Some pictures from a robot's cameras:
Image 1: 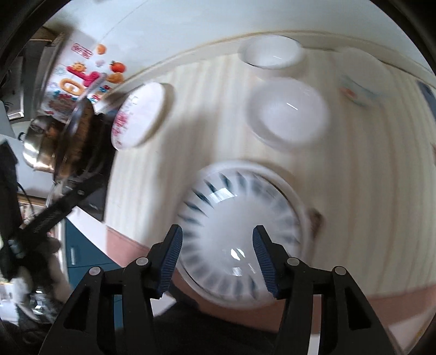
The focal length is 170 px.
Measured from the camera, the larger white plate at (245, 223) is 0.24 m away.
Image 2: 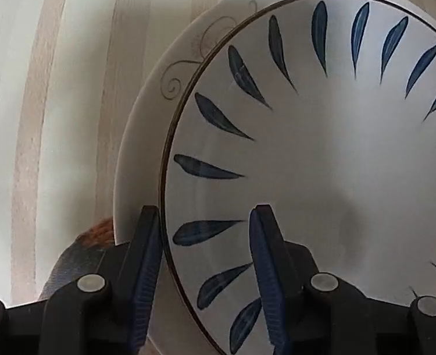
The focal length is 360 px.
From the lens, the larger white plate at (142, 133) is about 0.12 m away.
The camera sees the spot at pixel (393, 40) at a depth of 0.15 m.
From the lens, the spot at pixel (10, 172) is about 0.14 m away.
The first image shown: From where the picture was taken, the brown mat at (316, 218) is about 0.20 m away.
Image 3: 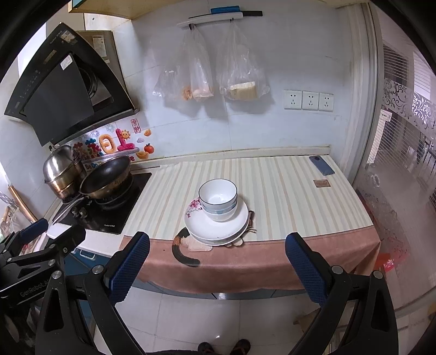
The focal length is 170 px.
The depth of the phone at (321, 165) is 0.69 m.
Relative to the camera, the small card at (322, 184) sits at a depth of 0.61 m.
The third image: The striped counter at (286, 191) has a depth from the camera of 0.62 m.
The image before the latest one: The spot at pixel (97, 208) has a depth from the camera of 0.15 m.
